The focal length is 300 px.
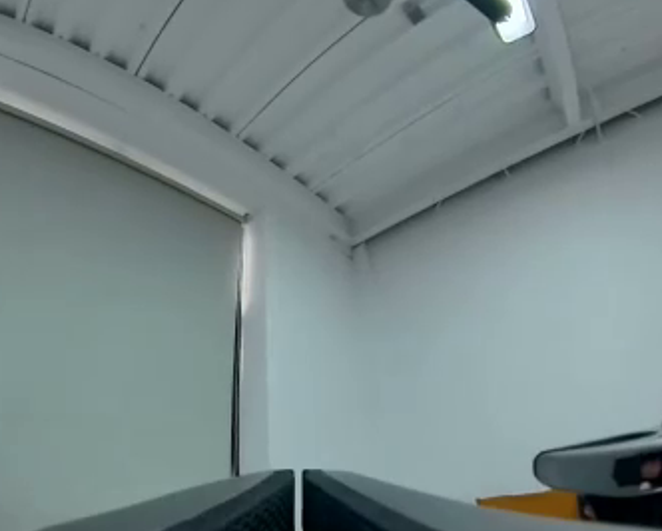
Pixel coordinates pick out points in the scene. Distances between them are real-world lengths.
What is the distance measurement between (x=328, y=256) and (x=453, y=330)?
110.0 cm

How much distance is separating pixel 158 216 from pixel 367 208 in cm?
175.3

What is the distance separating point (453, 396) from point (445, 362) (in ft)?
0.767

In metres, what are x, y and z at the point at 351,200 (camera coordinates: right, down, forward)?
(0.184, -0.562, 2.621)

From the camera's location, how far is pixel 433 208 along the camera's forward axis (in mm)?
2480

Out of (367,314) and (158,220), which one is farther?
(367,314)

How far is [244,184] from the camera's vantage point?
6.505 ft

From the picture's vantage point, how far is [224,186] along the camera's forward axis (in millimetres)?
1923

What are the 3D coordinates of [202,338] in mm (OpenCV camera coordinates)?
(-683, 379, 1464)

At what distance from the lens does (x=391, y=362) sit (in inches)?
85.02

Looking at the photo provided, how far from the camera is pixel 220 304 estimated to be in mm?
1658

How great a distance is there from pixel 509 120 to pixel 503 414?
198.0 centimetres

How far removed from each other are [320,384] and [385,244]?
4.585 ft

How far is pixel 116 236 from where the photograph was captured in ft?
4.256

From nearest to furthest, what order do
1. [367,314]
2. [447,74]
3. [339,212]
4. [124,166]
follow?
[124,166] < [447,74] < [367,314] < [339,212]

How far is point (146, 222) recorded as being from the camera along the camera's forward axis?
147.4cm

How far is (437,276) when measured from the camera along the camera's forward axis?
222.2 centimetres

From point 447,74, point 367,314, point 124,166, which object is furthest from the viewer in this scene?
point 367,314

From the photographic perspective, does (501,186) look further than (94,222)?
Yes

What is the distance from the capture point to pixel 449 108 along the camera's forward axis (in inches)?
76.10

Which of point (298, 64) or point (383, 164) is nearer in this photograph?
point (298, 64)

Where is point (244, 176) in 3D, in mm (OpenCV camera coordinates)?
(-568, -608, 1954)

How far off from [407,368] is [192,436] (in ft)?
4.967
